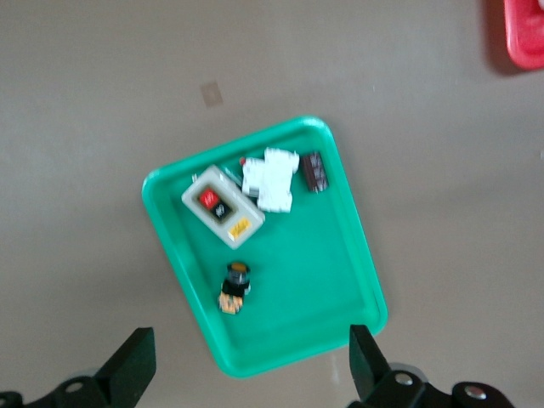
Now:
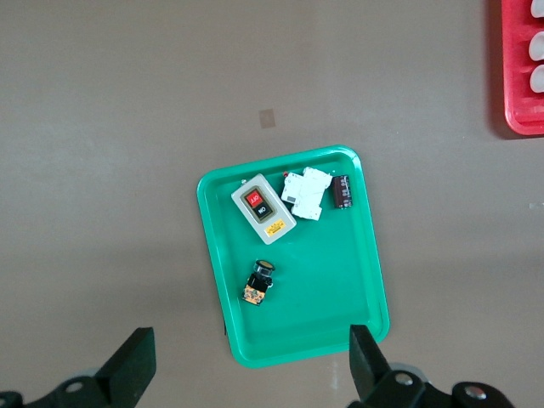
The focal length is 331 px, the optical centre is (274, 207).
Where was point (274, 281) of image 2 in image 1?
[251, 282]
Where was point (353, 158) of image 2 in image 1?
[322, 130]
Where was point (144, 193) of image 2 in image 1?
[84, 205]
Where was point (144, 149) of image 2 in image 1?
[71, 154]
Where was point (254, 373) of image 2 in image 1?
[247, 379]
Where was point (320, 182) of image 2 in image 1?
[285, 165]
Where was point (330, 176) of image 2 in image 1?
[296, 156]
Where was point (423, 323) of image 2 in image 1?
[426, 303]
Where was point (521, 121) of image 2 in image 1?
[528, 51]
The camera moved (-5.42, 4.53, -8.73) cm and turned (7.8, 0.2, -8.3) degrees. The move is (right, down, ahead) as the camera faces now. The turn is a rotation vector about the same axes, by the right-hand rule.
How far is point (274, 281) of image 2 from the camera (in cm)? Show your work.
Match in image 1: (251, 282)
Lens distortion: small
With the camera's turn undone = (251, 282) rotated by (-7.8, -0.2, 8.3) degrees = (235, 327)
Parallax in y = 327 − 281 = 46 px
Pixels from centre = 327 − 207 = 120 px
Depth = (focal length × move down − pixels from centre × move ahead) / parallax = (331 × 4.53 − 120 × (-8.73)) / 46 = (1499.43 − (-1047.6)) / 46 = 2547.03 / 46 = 55.4 cm
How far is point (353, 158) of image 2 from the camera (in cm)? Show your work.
Match in image 1: (322, 130)
Lens distortion: small
With the camera's turn undone = (322, 130) rotated by (-7.8, -0.2, 8.3) degrees = (327, 184)
Parallax in x = 327 − 353 = -26 px
Pixels from centre = 327 − 274 = 53 px
Depth = (focal length × move right − pixels from centre × move ahead) / parallax = (331 × (-5.42) − 53 × (-8.73)) / (-26) = (-1794.02 − (-462.69)) / (-26) = -1331.33 / (-26) = 51.2 cm
